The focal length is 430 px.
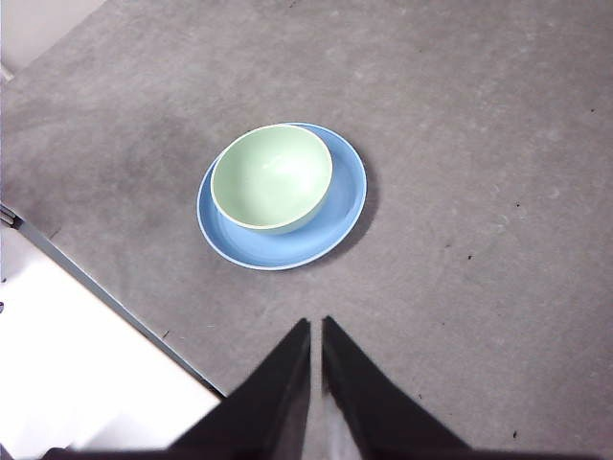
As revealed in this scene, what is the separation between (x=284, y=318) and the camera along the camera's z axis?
0.450 meters

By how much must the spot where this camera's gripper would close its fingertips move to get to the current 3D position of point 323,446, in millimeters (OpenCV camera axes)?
(7, 165, 265)

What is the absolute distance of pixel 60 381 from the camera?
461 millimetres

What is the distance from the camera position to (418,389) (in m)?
0.397

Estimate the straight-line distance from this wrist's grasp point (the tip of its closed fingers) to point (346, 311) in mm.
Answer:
324

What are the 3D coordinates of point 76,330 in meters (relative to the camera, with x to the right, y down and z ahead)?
(-0.267, 0.114, 0.486)

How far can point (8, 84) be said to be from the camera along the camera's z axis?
716 mm

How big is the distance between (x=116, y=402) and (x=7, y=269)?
24.3 centimetres

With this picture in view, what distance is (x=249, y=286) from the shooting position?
47.5cm

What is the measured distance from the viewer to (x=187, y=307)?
0.476 meters

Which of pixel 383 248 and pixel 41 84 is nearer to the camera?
pixel 383 248

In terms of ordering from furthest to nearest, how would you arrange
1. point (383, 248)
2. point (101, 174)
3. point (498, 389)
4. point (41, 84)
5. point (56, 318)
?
point (41, 84) > point (101, 174) > point (56, 318) > point (383, 248) > point (498, 389)

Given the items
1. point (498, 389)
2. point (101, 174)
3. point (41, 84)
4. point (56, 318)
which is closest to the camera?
point (498, 389)

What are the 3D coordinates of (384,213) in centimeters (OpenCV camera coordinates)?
(7.9, -1.7, 48.7)

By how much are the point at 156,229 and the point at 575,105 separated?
1.718ft

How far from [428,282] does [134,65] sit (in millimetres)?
562

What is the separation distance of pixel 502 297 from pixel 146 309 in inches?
14.82

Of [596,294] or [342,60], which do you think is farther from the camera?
[342,60]

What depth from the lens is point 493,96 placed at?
539 millimetres

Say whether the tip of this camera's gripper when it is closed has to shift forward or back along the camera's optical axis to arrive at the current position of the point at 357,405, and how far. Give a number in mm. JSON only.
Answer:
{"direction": "back", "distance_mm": 46}

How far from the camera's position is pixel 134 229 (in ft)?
1.762

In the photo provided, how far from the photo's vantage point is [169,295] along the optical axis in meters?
0.487

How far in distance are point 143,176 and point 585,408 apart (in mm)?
550

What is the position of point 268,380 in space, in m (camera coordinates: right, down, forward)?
(-0.009, 0.030, 0.086)

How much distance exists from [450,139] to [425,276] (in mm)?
180

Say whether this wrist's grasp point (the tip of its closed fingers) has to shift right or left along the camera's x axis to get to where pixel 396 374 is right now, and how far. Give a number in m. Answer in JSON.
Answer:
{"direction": "right", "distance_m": 0.076}
